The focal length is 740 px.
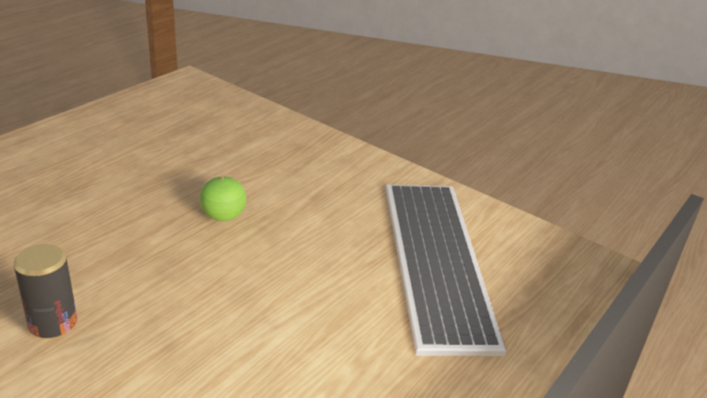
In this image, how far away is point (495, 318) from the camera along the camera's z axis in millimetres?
1132

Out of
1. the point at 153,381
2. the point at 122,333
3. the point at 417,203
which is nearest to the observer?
the point at 153,381

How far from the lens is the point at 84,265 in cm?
116.3

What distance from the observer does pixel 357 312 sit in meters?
1.120

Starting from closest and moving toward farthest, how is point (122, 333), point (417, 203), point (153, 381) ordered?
point (153, 381)
point (122, 333)
point (417, 203)

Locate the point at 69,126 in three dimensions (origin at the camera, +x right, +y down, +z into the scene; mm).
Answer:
(-588, -149, 1523)

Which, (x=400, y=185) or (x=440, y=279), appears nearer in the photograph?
(x=440, y=279)

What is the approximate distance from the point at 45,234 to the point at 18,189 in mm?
153

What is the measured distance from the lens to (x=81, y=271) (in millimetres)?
1152

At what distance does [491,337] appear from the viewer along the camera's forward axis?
1.072 metres

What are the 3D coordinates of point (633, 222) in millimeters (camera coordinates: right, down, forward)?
(1054, 88, 2777)

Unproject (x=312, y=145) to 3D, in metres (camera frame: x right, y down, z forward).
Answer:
(-0.086, -0.111, 1.533)

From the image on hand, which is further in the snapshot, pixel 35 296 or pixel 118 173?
pixel 118 173

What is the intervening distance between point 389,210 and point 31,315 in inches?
24.71

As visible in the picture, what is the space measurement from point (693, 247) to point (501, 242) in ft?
5.520

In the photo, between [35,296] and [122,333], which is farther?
[122,333]

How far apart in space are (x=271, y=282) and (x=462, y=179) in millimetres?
1878

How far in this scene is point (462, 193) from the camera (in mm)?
1421

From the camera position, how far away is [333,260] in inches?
48.08

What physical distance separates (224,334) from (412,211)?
1.417 feet

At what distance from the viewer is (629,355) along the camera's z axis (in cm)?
120.0

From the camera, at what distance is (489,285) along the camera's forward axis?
47.13 inches

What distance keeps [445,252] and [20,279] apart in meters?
0.648
